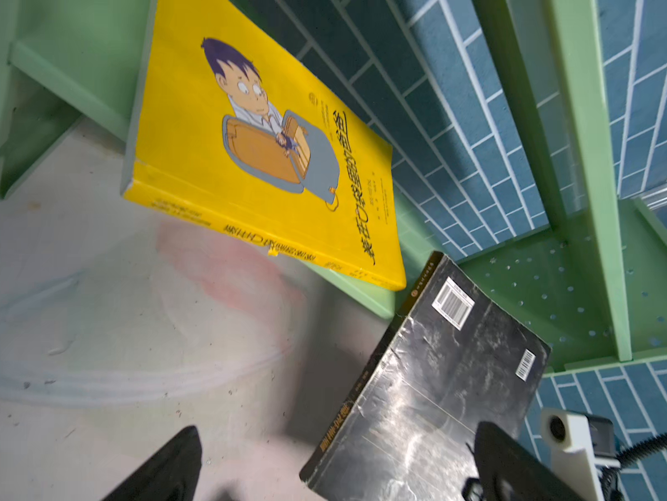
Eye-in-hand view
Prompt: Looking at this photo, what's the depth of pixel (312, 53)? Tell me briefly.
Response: In camera coordinates, pixel (312, 53) has a depth of 347 mm.

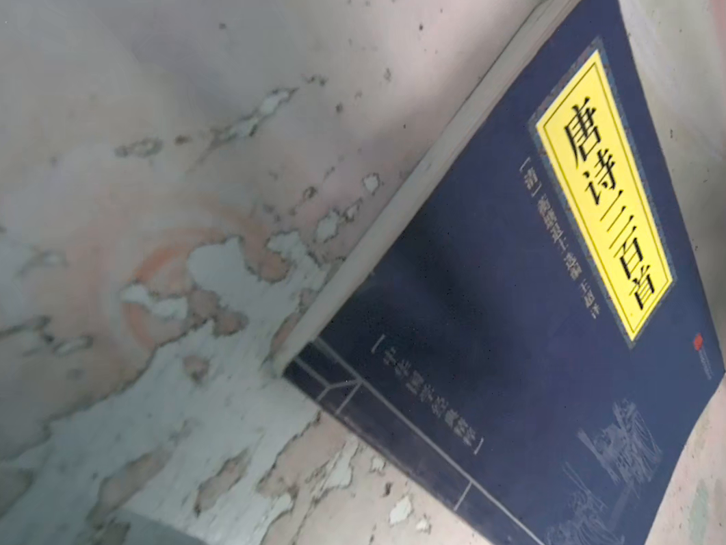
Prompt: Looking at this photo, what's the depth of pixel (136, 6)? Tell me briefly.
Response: In camera coordinates, pixel (136, 6) has a depth of 91 mm.

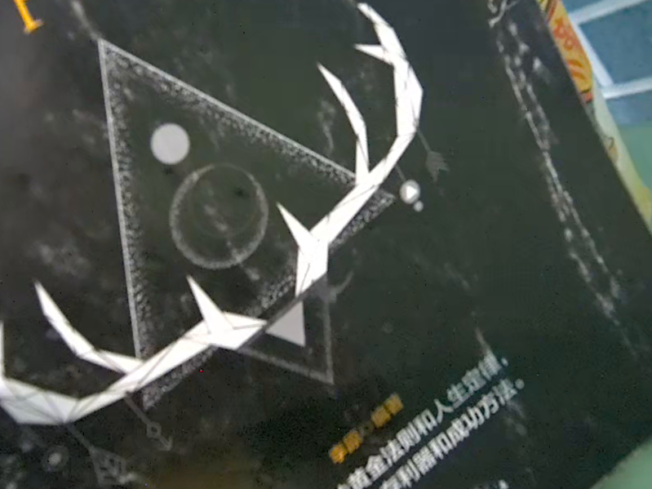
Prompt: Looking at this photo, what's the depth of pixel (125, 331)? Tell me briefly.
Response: In camera coordinates, pixel (125, 331) has a depth of 105 mm.

